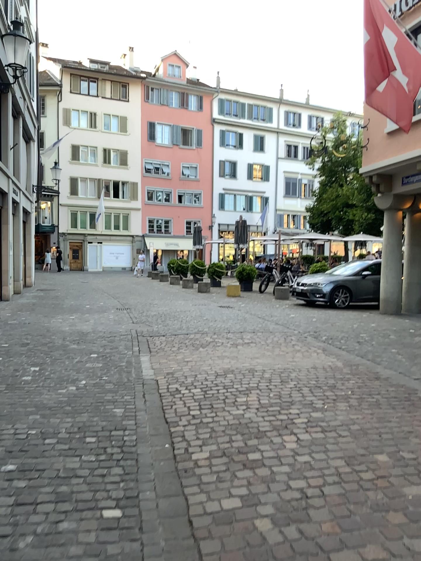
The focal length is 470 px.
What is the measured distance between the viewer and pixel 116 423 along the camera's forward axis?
3.73m

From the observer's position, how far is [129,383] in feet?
15.8

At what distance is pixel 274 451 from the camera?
314 centimetres

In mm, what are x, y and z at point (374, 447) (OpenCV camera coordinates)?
(1135, 1187, 3203)

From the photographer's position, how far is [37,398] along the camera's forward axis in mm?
4254

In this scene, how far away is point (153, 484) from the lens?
2742 mm

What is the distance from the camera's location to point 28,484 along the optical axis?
106 inches

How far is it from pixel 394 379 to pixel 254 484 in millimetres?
2809

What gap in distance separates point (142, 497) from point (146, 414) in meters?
1.37

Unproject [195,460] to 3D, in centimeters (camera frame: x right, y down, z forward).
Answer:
(-9, 122, 305)

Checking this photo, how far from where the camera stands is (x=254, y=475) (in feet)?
9.22

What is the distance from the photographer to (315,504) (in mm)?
2469

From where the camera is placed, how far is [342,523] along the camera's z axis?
228 centimetres

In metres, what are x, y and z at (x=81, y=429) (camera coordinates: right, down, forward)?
(-0.98, 1.19, 3.57)
